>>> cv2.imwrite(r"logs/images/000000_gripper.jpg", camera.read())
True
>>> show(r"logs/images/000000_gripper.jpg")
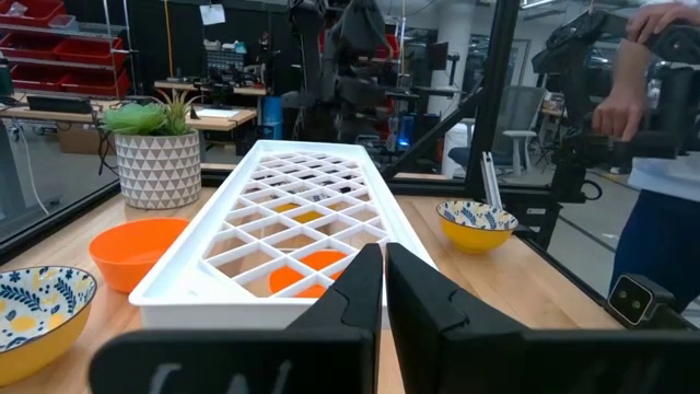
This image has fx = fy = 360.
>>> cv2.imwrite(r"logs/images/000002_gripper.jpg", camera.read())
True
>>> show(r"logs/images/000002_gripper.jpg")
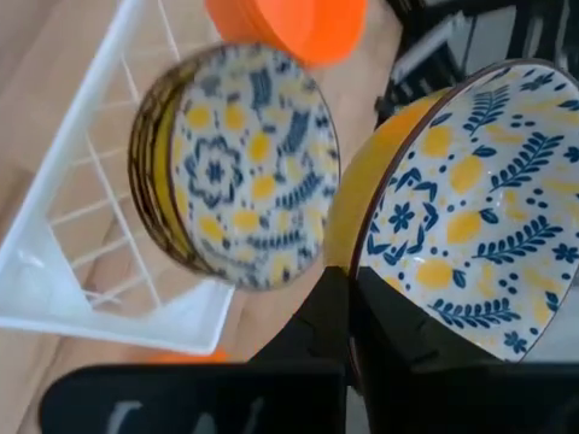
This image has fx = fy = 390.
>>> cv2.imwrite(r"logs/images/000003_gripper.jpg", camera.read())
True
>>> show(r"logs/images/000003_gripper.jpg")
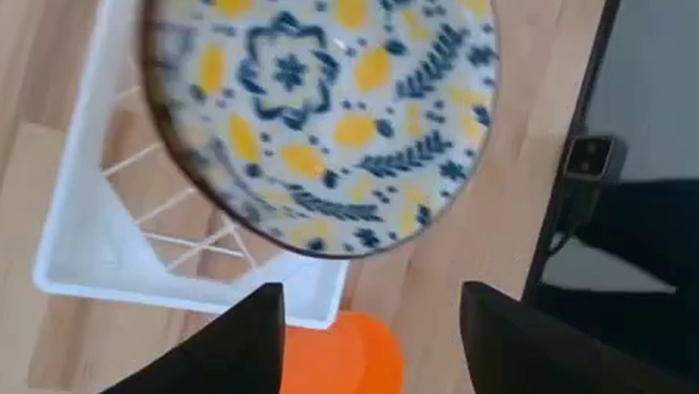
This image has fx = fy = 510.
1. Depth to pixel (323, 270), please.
26.2 centimeters
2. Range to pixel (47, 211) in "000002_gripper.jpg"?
20.7 centimeters
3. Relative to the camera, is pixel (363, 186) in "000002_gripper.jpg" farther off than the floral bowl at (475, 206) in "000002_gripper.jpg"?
no
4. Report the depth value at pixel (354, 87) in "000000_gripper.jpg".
52.4 centimeters
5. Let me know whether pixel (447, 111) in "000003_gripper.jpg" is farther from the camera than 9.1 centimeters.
yes
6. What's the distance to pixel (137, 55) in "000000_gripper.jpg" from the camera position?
463.5 centimeters
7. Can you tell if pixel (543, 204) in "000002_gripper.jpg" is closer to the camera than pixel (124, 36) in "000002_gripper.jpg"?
yes
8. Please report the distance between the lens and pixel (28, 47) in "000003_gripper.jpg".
31.6 centimeters
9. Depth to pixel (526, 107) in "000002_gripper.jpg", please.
13.4 centimeters
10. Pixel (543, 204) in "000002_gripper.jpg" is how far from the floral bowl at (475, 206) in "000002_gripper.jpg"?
2.7 centimeters
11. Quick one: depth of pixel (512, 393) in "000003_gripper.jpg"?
8.2 centimeters
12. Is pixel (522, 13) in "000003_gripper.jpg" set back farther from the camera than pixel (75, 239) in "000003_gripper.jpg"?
yes
